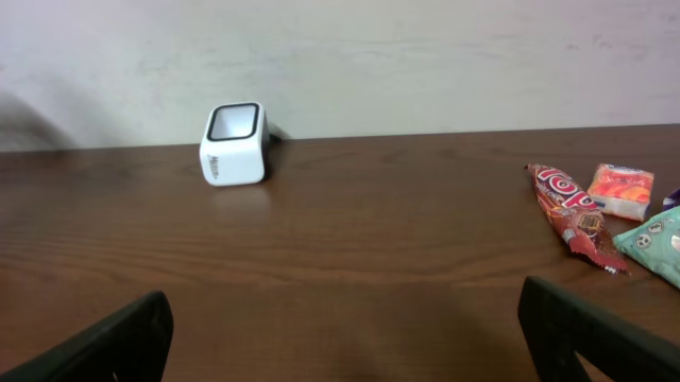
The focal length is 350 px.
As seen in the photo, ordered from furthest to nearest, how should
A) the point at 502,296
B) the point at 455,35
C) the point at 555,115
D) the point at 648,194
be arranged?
the point at 555,115, the point at 455,35, the point at 648,194, the point at 502,296

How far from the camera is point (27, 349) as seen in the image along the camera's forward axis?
0.289m

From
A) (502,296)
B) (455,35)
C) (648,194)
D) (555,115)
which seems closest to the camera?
(502,296)

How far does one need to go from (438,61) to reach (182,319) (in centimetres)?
49.0

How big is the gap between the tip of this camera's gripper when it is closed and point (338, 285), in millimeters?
235

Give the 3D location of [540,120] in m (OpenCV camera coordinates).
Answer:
(0.340, -0.116, 0.572)

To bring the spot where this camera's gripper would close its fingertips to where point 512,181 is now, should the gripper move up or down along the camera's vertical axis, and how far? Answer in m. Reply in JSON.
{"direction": "up", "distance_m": 0.045}

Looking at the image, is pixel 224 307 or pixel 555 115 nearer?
pixel 224 307

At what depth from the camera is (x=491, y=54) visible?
524 mm

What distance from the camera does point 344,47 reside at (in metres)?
0.534

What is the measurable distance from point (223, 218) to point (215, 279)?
0.356 feet

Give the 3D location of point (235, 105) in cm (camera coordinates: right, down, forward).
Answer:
(-15.6, -12.9, 53.0)

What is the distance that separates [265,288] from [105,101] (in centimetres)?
51.9

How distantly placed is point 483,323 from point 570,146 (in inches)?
15.22

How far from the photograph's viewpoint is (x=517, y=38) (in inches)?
20.05

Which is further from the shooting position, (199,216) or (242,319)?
(199,216)

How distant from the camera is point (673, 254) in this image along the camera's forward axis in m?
0.284

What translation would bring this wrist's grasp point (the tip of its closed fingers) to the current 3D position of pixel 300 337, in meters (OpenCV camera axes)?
(-0.030, 0.086, 0.184)

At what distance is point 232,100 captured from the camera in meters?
0.595

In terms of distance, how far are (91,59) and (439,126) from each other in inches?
23.65

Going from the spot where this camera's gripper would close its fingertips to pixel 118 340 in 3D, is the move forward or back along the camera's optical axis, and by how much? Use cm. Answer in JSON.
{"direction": "back", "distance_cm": 2.1}

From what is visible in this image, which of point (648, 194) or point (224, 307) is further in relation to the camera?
point (648, 194)

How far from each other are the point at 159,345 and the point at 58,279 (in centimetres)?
37.2

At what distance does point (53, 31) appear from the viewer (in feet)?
1.826

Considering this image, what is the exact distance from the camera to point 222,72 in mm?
570

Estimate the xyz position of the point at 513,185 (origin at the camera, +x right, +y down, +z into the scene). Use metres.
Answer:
(0.231, -0.006, 0.448)

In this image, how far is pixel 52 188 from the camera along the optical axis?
0.548 metres
